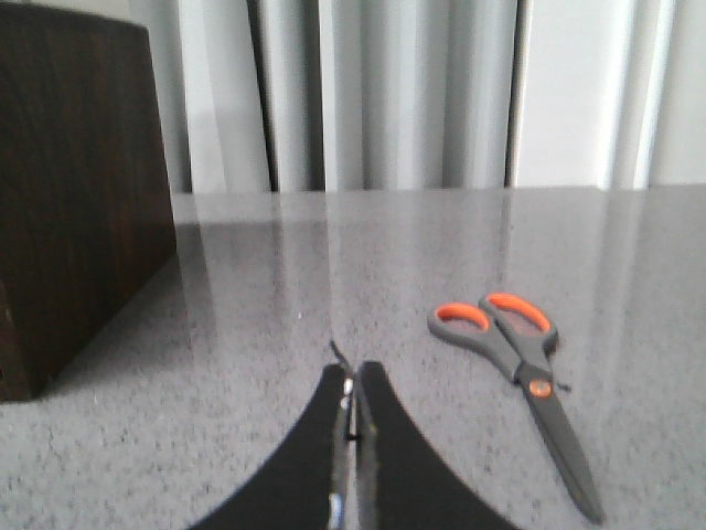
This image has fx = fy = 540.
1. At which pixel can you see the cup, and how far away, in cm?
No cup in view.
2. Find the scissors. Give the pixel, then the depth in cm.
(528, 381), 29.3 cm
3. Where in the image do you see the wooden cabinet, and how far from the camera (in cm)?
(77, 199), 33.7 cm
